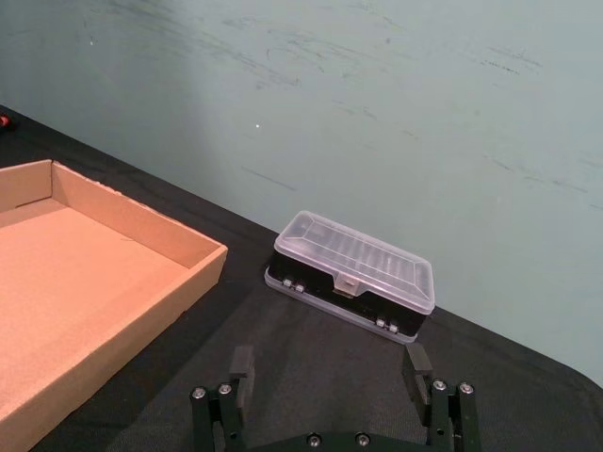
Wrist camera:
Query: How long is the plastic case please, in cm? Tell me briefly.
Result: About 14.8 cm.
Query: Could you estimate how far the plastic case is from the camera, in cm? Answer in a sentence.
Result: The camera is 32.7 cm from the plastic case.
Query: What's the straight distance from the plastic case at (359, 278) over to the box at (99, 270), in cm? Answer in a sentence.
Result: My estimate is 21.8 cm.
